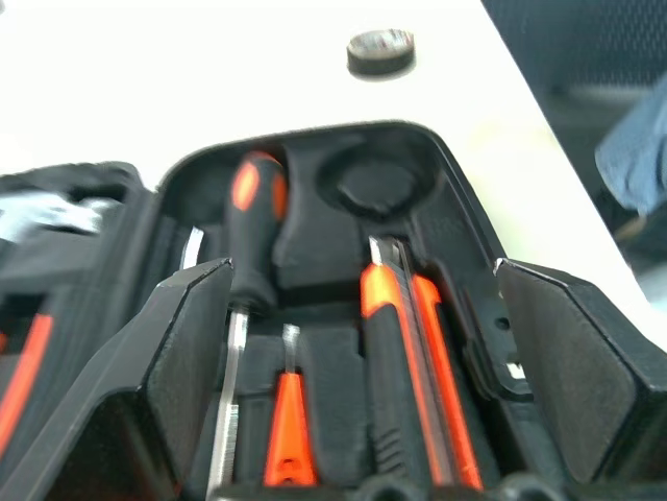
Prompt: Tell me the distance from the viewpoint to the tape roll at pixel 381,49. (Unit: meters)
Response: Estimated at 0.291 meters.

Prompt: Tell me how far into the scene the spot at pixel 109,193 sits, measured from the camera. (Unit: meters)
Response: Around 0.204 meters.

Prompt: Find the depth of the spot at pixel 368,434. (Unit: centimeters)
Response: Close to 11.8 centimeters.

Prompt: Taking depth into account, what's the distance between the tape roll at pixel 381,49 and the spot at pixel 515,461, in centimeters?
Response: I'd say 27.2 centimeters.

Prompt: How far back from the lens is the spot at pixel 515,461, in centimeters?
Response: I'd estimate 10.6 centimeters.

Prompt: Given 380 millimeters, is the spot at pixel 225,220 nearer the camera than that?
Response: yes

